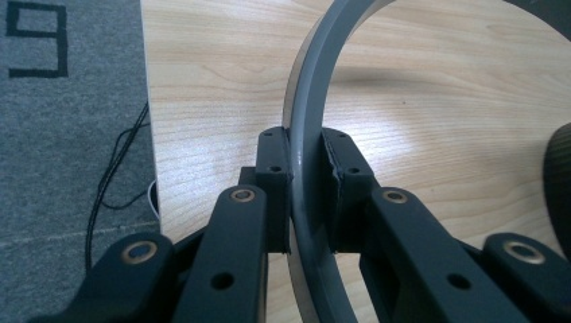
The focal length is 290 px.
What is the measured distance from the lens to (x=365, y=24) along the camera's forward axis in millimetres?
238

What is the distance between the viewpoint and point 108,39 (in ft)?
2.612

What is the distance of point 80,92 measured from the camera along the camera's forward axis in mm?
737

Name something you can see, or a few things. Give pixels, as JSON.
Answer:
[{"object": "grey ring", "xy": [310, 113]}]

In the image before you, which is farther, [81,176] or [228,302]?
[81,176]

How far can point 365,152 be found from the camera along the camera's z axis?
203 millimetres

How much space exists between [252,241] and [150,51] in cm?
15.6

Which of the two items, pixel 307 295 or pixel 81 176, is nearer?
pixel 307 295

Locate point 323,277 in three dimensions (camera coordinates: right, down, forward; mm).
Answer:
(11, 34, 84)

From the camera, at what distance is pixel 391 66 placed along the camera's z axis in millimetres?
234

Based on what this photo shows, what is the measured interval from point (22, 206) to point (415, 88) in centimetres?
80.4

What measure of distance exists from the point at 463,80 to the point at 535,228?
13.8cm

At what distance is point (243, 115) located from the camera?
0.591 feet

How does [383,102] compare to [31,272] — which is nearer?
[383,102]

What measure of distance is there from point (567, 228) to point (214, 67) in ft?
0.992

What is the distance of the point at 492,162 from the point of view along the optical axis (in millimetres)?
243

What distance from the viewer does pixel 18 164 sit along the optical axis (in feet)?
2.140

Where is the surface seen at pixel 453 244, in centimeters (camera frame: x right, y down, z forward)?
(3.5, 1.7, 6.0)
